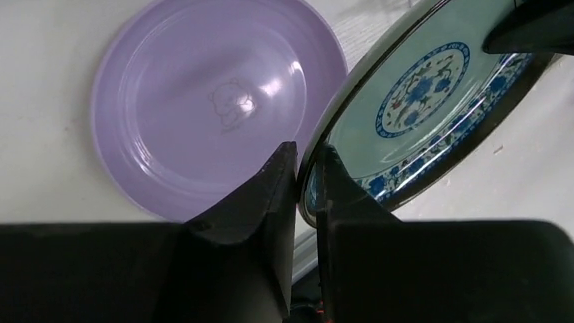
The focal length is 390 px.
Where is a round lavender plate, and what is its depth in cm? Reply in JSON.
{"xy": [226, 71], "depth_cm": 30.6}
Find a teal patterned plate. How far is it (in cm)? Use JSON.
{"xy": [426, 94], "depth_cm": 18.2}
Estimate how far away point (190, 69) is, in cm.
29.1
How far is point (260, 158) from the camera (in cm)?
34.2
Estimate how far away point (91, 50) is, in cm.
26.0
